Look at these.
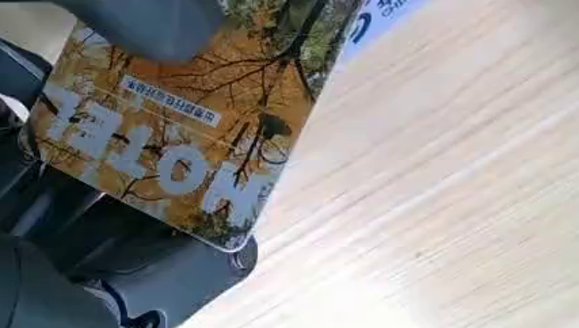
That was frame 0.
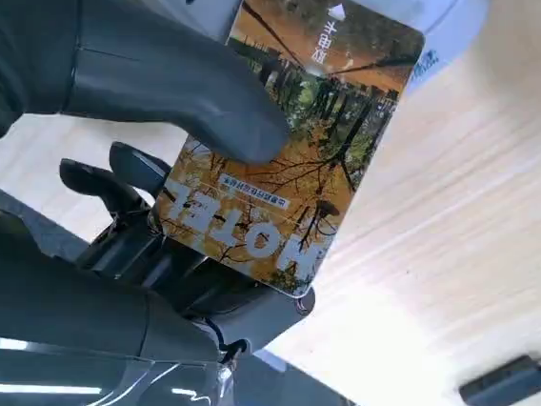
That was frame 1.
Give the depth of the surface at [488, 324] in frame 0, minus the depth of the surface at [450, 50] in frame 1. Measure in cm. 20.0 cm.
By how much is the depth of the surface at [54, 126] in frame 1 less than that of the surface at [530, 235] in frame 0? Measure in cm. 11.7 cm.
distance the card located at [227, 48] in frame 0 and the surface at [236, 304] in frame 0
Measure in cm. Approximately 18.4 cm.
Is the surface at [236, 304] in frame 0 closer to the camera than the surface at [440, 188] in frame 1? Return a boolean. False
